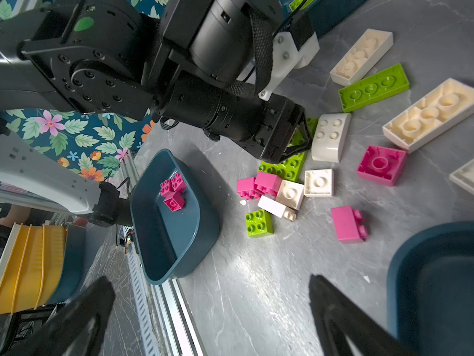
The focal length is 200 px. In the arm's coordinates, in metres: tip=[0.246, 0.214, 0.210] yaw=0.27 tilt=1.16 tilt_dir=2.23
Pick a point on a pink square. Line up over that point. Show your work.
Pink square: pixel (380, 168)
Spot straight below the gripper: (325, 292)
Error right in the picture: about 0.091 m
Error up in the picture: about 0.103 m
Picture right, in the arm's axes = (cos(yaw), sin(yaw)) = (cos(0.27), sin(0.27)) = (0.964, 0.267)
Picture up, in the arm's axes = (-sin(yaw), cos(yaw)) = (-0.267, 0.964)
Move = error right * picture right + error up * picture up = 0.091 * (0.964, 0.267) + 0.103 * (-0.267, 0.964) = (0.060, 0.124) m
Goal = tip + move = (0.246, 0.214) + (0.060, 0.124) = (0.306, 0.338) m
Length of the move = sqrt(0.060^2 + 0.124^2) = 0.138 m
Lined up before the move (within 0.02 m)? 0.138 >= 0.02, so no
